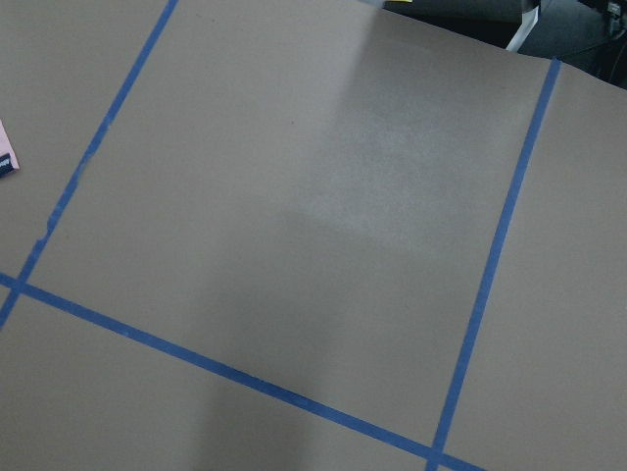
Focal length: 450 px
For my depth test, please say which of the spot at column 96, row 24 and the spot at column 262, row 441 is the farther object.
That's the spot at column 96, row 24.
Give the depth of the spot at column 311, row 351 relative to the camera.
0.406 metres or so.
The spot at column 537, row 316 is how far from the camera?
The spot at column 537, row 316 sits about 0.414 metres away.
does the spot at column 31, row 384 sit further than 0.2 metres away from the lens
yes
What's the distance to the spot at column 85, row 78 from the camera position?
It's 0.471 metres away.
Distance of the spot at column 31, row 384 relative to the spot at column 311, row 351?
I get 0.248 metres.
